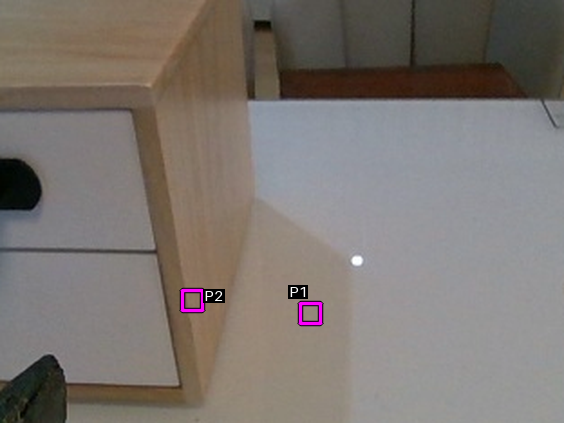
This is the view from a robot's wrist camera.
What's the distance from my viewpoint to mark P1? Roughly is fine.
Estimated at 53 centimetres.

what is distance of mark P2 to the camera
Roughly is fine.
41 centimetres.

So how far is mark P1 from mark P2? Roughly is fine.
My estimate is 14 centimetres.

